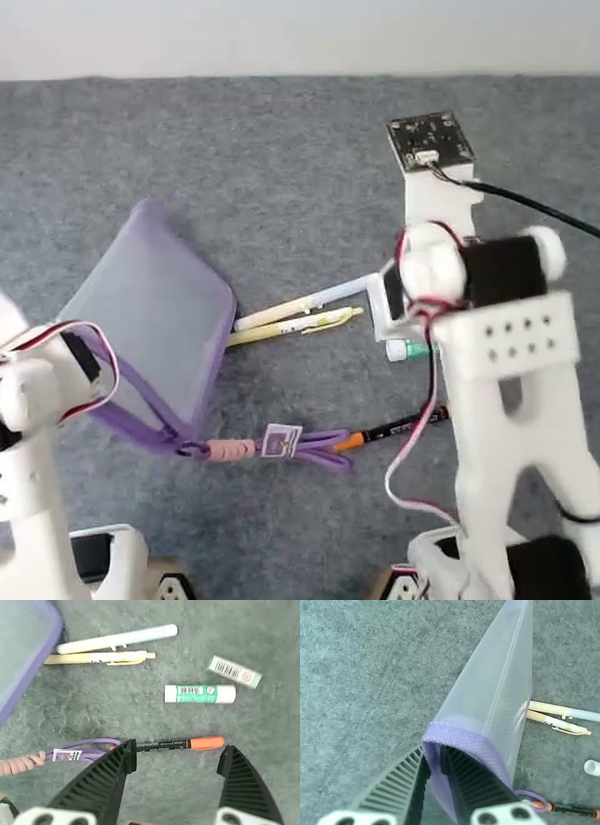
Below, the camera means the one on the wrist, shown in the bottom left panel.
Determine whether the green-labelled glue stick at column 200, row 693 is narrower than 1 cm. Yes or no? Answer: no
Looking at the small eraser at column 234, row 671, how wide is it? Answer: 1.9 cm
how big is the small eraser at column 234, row 671 lengthwise Answer: 6.0 cm
